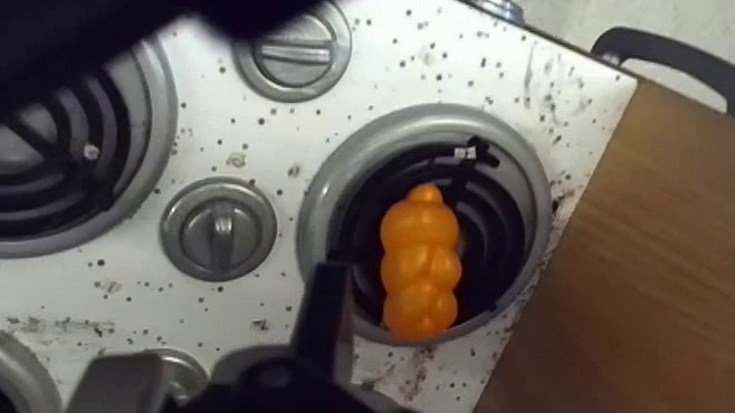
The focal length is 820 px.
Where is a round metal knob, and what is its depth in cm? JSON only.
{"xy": [220, 222], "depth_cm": 37.7}
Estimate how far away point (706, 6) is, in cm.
113.3
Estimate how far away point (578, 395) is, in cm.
41.5
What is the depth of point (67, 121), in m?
0.340
